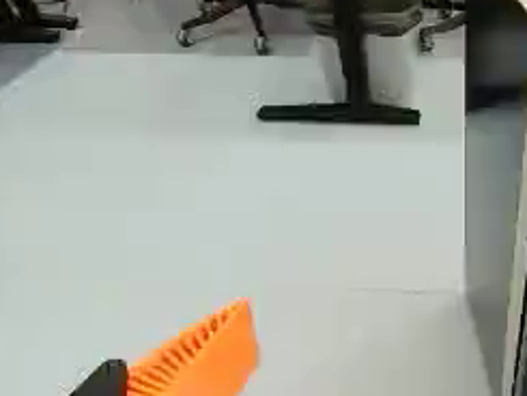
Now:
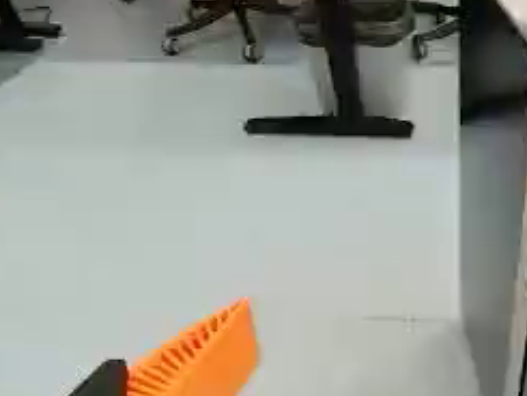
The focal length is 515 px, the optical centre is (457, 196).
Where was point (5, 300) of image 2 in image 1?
[31, 272]
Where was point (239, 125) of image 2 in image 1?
[252, 113]
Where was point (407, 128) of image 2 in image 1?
[415, 116]
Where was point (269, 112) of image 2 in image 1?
[281, 101]
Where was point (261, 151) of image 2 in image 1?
[272, 138]
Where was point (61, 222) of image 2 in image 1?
[82, 202]
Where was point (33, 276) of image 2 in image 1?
[57, 251]
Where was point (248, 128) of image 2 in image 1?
[260, 115]
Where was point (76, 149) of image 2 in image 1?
[95, 134]
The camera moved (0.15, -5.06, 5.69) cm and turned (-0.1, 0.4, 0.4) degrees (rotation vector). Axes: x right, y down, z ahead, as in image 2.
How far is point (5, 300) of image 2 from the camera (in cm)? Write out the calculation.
Match in image 1: (31, 272)
Lens distortion: too large to triangulate
Depth by eye: about 119.2 cm
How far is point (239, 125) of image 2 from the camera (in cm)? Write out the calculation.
Match in image 1: (252, 113)
Lens distortion: small
Corrected for the turn = (252, 113) rotated by (0.1, -0.4, -0.4) degrees = (247, 113)
Disparity in y = 113 - 125 = -12 px
Pixels from centre = 113 - 196 = -83 px
Depth = (focal length * move down - pixels from centre * move ahead) / disparity = (515 * (-5.06) - (-83) * 5.69) / (-12) = (-2605.9 - (-472.27)) / (-12) = -2133.63 / (-12) = 177.8 cm
